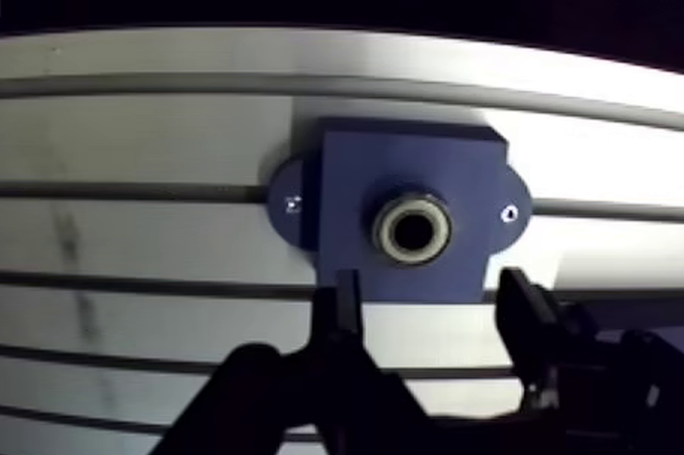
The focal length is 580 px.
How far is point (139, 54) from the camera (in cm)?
22.4
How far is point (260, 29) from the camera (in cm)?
22.3
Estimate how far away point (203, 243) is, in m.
0.263
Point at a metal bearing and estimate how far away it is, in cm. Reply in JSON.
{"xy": [411, 227], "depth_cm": 23.4}
